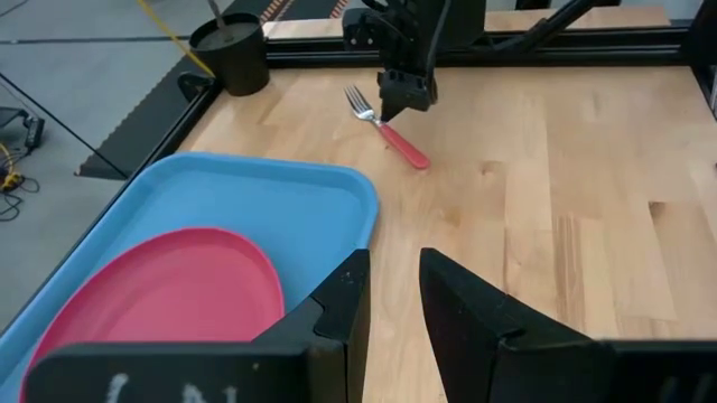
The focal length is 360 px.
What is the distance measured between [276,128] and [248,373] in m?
0.56

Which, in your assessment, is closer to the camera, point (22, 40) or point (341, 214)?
point (341, 214)

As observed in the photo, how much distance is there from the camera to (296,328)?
0.06m

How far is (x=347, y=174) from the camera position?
0.44 metres

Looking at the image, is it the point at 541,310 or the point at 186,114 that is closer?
the point at 541,310

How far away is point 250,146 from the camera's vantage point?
54.6 centimetres

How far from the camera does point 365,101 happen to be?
1.838 ft

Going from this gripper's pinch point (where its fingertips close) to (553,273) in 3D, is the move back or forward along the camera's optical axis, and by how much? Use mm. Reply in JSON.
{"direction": "forward", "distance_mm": 236}

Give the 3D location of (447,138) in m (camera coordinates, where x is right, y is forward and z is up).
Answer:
(0.115, 0.483, 0.089)

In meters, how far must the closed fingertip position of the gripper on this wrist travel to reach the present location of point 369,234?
0.28

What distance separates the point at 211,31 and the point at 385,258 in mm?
485

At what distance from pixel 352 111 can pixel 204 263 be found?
0.996 ft

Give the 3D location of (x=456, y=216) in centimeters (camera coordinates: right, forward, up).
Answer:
(10.6, 40.5, -1.3)

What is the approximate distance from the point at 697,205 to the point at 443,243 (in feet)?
0.84

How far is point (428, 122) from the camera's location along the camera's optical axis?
50.9cm

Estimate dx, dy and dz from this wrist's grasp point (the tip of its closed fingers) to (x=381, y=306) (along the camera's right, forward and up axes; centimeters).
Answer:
(1.0, 24.7, -8.0)

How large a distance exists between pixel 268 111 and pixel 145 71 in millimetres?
2741

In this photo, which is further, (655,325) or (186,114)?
(186,114)

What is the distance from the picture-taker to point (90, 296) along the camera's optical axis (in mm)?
386

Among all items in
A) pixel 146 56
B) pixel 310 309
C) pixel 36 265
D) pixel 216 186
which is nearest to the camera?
pixel 310 309

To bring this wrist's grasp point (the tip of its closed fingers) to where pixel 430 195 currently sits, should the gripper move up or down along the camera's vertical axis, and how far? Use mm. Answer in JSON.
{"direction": "up", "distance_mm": 31}

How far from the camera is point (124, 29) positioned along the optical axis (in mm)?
3301

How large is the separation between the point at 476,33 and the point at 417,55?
0.07m

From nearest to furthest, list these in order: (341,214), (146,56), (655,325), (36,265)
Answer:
(655,325), (341,214), (36,265), (146,56)

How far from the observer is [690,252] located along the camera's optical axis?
13.17 inches

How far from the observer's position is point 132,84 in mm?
2627

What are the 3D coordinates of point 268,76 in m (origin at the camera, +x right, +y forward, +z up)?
(-0.166, 0.646, 0.230)
